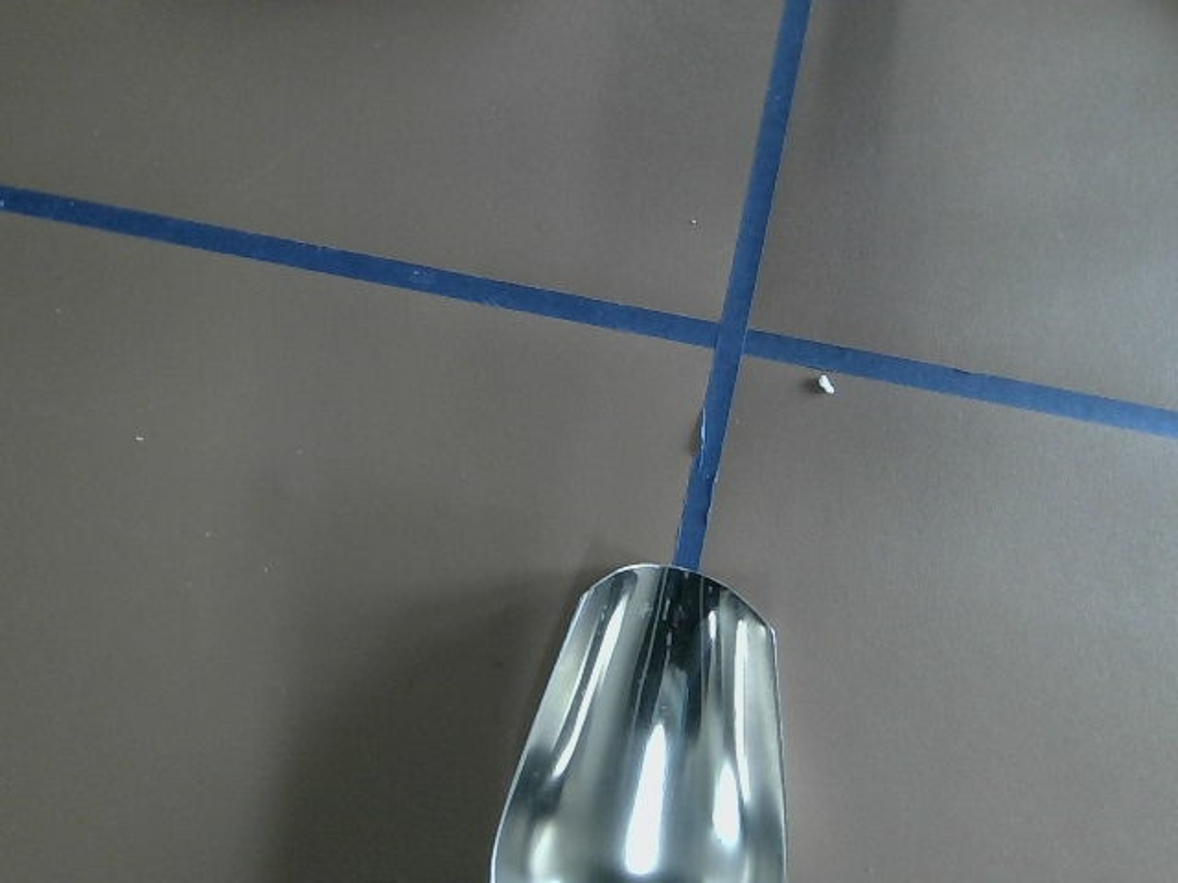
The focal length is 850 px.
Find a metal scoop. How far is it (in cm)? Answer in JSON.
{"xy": [648, 777], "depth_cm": 28.9}
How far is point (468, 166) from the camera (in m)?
0.327
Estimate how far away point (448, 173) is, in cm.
32.7
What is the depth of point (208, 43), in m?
0.330
